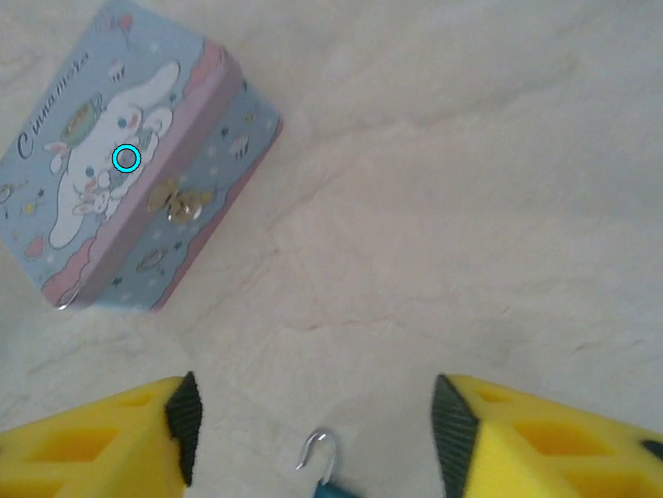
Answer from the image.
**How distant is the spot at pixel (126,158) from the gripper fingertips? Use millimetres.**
200 mm

